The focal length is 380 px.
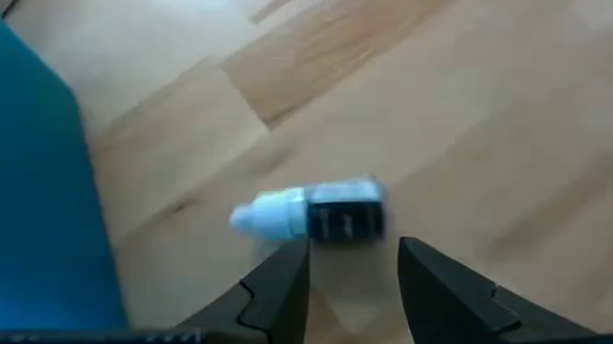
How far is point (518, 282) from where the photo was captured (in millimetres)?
118

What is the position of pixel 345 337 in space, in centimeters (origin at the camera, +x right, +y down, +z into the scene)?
(1.3, 5.4, 12.0)

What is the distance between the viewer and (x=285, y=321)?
0.221ft

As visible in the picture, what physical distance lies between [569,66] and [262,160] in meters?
0.123

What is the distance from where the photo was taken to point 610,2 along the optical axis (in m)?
0.149

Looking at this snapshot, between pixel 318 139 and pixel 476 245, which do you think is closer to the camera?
pixel 476 245

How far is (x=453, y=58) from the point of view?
150 mm

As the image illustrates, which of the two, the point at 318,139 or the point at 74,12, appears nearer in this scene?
the point at 318,139

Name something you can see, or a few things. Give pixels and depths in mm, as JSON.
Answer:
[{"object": "blue tray", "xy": [11, 186], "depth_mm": 103}]

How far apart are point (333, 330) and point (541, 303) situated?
0.067m

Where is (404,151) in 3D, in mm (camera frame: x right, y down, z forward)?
(36, -8, 139)

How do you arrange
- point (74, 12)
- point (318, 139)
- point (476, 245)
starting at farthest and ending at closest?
point (74, 12) → point (318, 139) → point (476, 245)

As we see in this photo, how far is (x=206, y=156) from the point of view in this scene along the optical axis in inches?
5.90

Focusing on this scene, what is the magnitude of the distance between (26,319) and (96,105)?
0.100 metres

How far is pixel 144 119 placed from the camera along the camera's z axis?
15.9 cm

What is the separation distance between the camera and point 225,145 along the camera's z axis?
0.150 m

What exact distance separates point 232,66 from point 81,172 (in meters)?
0.070

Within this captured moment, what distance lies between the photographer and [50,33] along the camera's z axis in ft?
0.599
